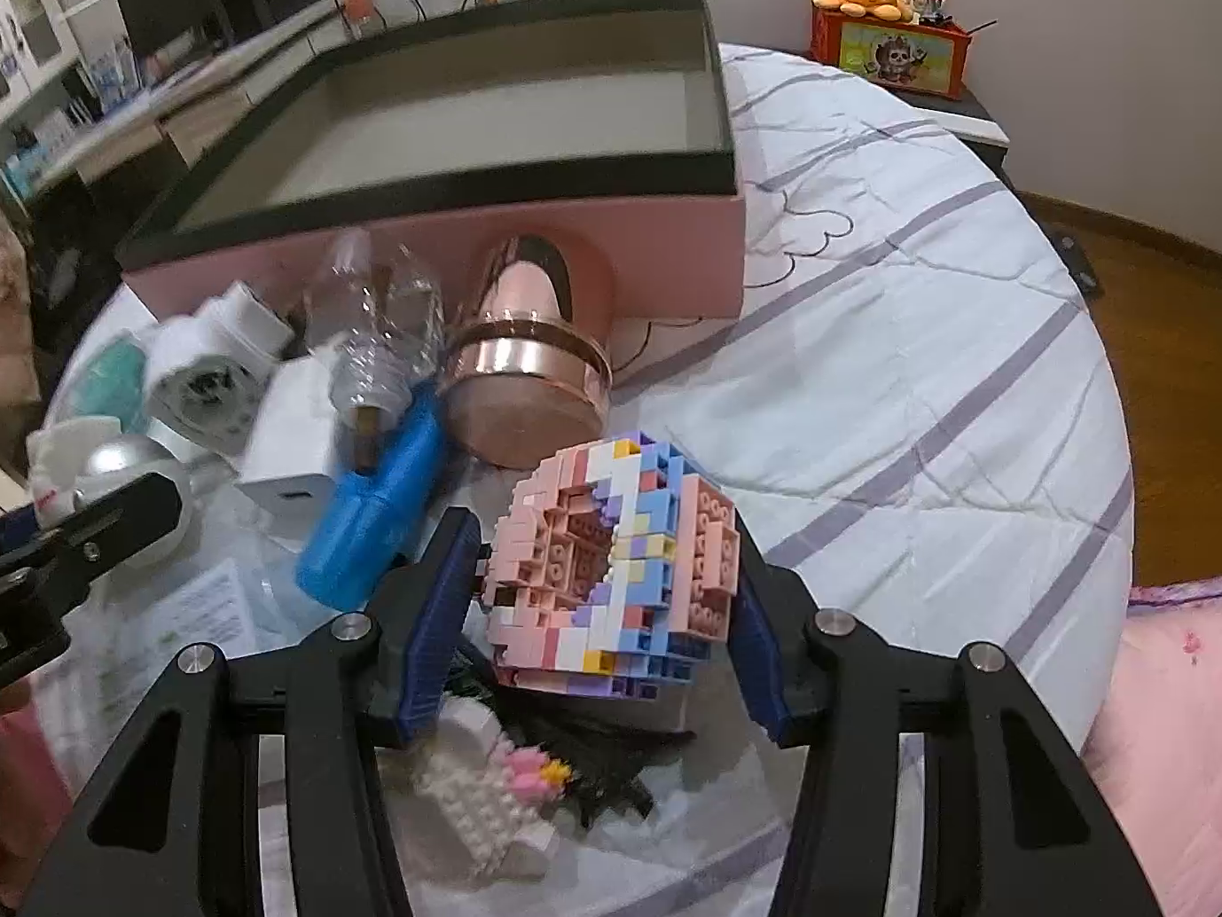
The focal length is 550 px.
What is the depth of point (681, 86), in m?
0.278
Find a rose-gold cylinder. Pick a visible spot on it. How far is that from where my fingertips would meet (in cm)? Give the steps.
Where the fingertips would meet: at (591, 537), depth ≈ 12.9 cm
Rose-gold cylinder: at (526, 380), depth ≈ 12.5 cm
Forward = object depth - fingertip depth = 12.5 - 12.9 = -0.4 cm
Right of the fingertips ≈ -1.5 cm
Down from the fingertips ≈ -3.8 cm
Straight-line distance = √(forward² + right² + down²) = √((-0.4)² + (-1.5)² + (-3.8)²) = 4.1 cm
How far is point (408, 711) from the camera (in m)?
0.063
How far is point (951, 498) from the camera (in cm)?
11.9
